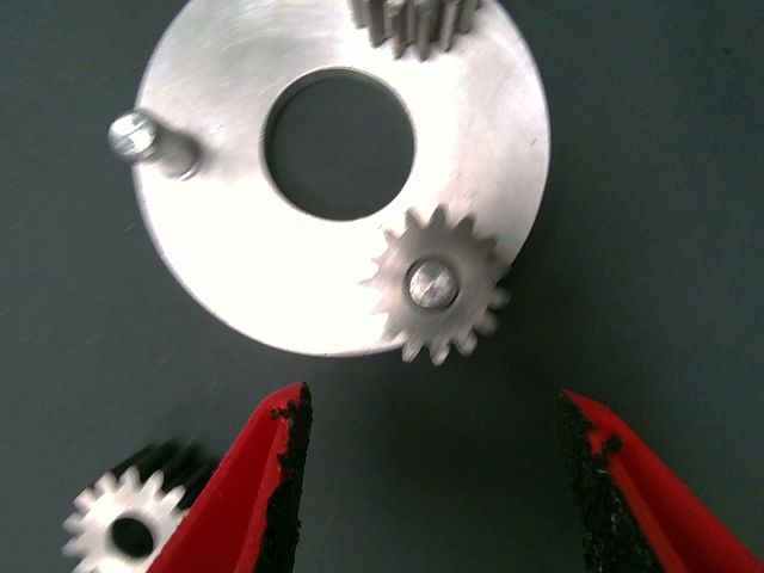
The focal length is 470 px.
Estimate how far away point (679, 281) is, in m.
0.154
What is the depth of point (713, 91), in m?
0.153
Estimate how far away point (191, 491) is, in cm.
14.2
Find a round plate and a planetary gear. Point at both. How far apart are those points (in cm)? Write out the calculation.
Round plate: pixel (279, 271), depth ≈ 15.0 cm
Planetary gear: pixel (438, 273), depth ≈ 12.5 cm
Offset in the image plane ≈ 4.9 cm
Depth offset = 15.0 − 12.5 = 2.5 cm
Distance = √(offset in the image plane² + depth offset²) = √(4.9² + 2.5²) = 5.5 cm
